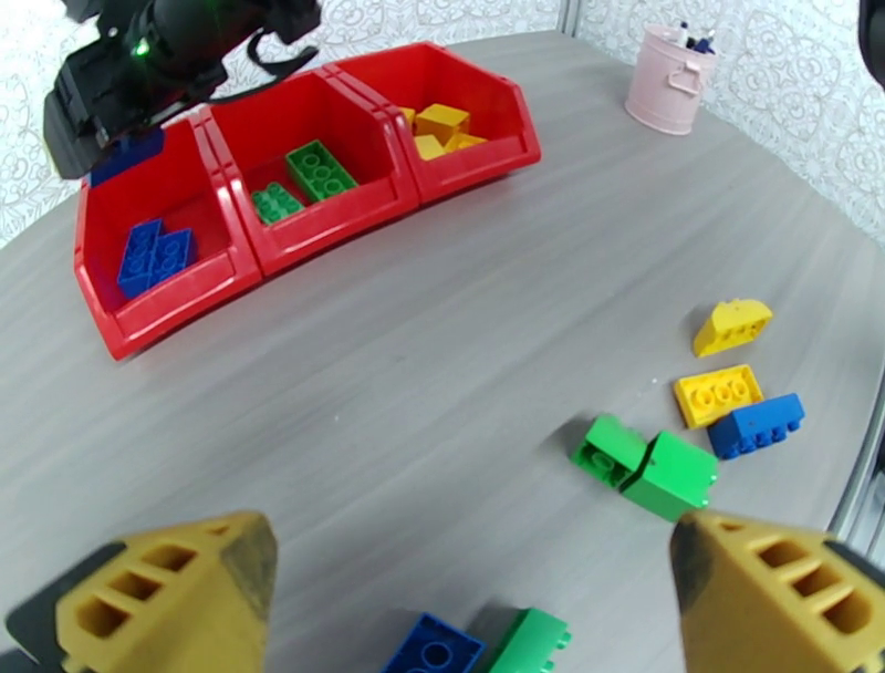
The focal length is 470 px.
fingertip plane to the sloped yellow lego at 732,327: 7.2 inches
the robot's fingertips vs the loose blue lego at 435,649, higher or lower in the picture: higher
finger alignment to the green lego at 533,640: right by 1.1 inches, then down by 4.4 inches
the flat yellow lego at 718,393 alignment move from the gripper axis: right by 6.5 inches, then down by 3.1 inches
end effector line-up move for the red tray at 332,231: left by 3.5 inches, then up by 0.1 inches
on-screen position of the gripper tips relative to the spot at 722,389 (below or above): below
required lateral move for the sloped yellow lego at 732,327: right
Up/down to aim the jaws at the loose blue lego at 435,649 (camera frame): down
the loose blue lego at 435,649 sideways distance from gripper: left by 0.6 inches
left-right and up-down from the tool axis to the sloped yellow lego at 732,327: right by 7.1 inches, then down by 1.7 inches
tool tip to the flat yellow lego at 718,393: 9.5 inches
